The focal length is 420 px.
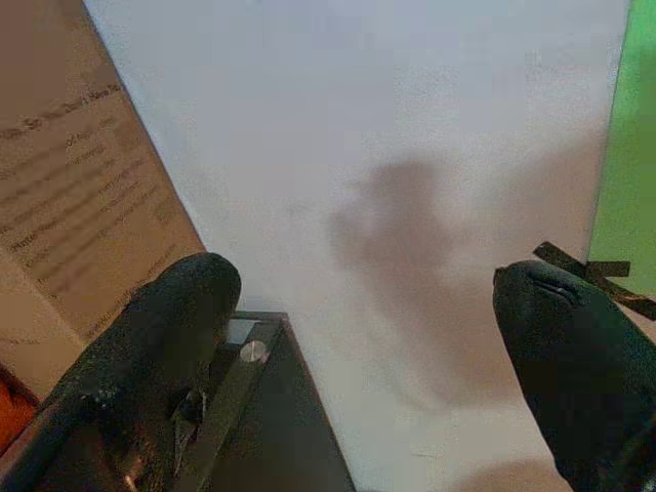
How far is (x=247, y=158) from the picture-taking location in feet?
1.242

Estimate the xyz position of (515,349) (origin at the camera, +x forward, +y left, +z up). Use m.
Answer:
(0.087, -0.038, -0.021)

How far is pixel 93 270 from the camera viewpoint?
13.22 inches

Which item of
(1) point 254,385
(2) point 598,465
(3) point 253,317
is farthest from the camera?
(3) point 253,317

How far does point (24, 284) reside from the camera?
288 millimetres

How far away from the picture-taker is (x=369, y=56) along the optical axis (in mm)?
300

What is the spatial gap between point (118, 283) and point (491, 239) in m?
0.319

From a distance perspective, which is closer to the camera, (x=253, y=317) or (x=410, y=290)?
(x=410, y=290)

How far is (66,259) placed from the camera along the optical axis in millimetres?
315

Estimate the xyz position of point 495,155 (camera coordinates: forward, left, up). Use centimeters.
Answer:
(31.8, -12.4, 6.8)

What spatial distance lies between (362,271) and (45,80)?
0.993 ft

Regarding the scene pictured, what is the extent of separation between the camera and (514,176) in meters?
0.323

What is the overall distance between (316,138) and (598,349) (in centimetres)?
30.6

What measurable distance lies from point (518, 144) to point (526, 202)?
0.165ft

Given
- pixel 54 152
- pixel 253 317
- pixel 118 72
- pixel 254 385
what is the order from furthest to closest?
pixel 253 317, pixel 254 385, pixel 118 72, pixel 54 152

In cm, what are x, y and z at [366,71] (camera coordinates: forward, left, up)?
(30.6, -2.5, 12.6)

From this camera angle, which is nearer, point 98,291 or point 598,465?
point 598,465

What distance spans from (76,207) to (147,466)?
1.042 feet

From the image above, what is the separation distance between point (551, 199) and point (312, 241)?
21.2 centimetres

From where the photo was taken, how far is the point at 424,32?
0.923 ft

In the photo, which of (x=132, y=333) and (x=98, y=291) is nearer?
(x=132, y=333)

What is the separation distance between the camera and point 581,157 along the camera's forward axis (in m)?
0.302

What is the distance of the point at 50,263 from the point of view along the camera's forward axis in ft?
1.000
